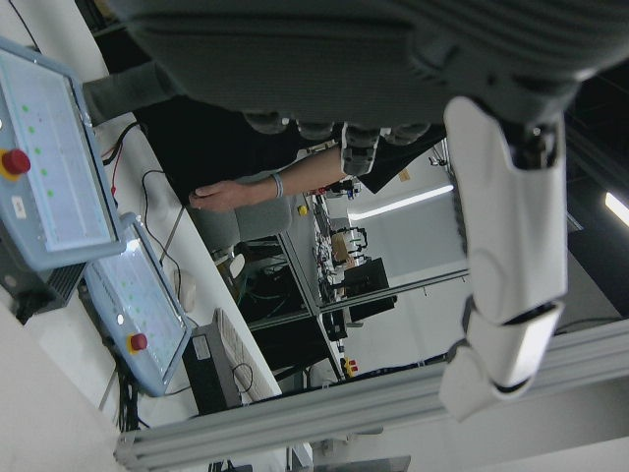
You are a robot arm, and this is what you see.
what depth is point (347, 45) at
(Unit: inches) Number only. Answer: 3.1
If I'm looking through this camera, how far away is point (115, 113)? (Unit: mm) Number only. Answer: 759
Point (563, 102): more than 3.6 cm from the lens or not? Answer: Yes.
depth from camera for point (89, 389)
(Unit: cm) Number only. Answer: 60.8
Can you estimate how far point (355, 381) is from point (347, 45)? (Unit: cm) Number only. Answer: 52.3
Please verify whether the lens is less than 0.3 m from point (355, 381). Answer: No.
